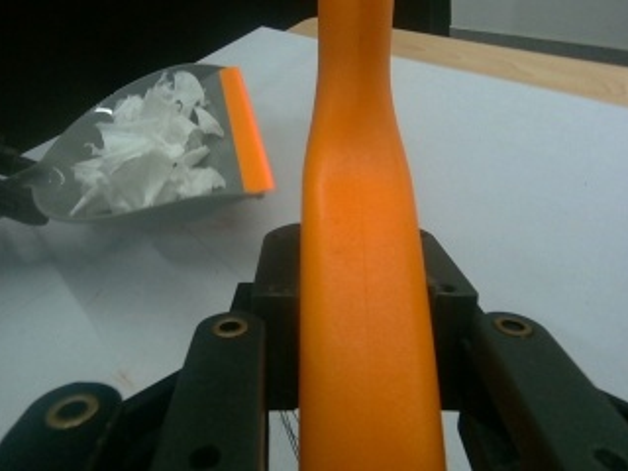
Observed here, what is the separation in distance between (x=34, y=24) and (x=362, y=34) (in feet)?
1.76

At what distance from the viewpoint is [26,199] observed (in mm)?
279

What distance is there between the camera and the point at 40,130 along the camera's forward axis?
1.638 ft

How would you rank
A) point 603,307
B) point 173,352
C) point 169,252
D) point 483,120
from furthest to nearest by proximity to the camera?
1. point 483,120
2. point 169,252
3. point 173,352
4. point 603,307

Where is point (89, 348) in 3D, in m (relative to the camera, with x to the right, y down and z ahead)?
(-0.143, 0.072, 0.269)

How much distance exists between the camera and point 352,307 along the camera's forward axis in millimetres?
74

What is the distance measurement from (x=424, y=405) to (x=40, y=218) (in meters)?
0.30

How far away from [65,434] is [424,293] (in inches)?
2.32

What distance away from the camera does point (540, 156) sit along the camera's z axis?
31.8cm

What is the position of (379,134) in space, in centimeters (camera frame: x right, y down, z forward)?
(1.4, -2.2, 9.1)

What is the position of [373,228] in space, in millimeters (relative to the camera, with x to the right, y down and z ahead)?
(11, -1, 82)

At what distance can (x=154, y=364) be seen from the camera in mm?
252

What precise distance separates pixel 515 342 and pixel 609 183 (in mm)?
279

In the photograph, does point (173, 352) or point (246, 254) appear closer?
point (173, 352)

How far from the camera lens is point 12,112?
18.84 inches

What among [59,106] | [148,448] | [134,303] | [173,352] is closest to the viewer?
[148,448]

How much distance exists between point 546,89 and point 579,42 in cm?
143.1

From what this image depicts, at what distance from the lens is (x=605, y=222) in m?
0.27

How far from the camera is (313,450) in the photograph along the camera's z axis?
6.7cm

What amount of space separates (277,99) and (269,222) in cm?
18.7

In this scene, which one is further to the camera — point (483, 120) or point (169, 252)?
point (483, 120)

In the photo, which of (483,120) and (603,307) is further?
(483,120)

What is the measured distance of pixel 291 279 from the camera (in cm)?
8.4
